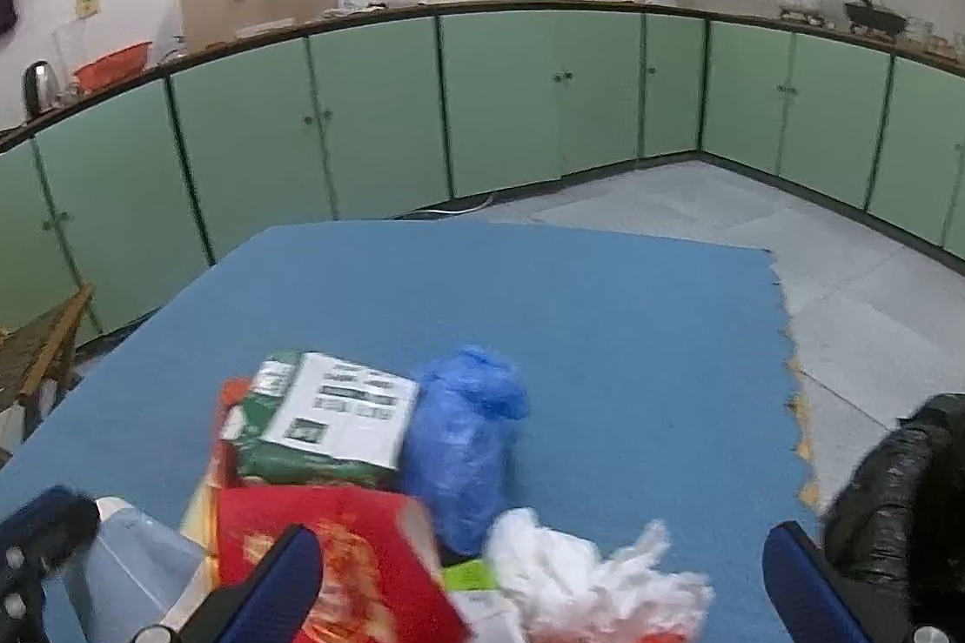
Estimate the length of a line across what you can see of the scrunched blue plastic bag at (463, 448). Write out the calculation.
Actual span ≈ 4.2 cm
Opposite edges: (407, 434), (505, 459)
Span in the image = √((505 − 407)² + (459 − 434)²) = 101 px
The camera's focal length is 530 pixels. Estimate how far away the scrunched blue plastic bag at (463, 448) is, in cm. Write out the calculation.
Distance from the camera = focal length × actual span ÷ span in the image = 530 × 4.2 ÷ 101 = 22.0 cm
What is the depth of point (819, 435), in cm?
97.5
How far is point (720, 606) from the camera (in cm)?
20.3
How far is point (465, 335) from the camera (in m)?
0.364
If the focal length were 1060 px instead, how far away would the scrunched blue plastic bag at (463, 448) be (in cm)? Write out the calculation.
Distance from the camera = focal length × actual span ÷ span in the image = 1060 × 4.2 ÷ 101 = 44.1 cm
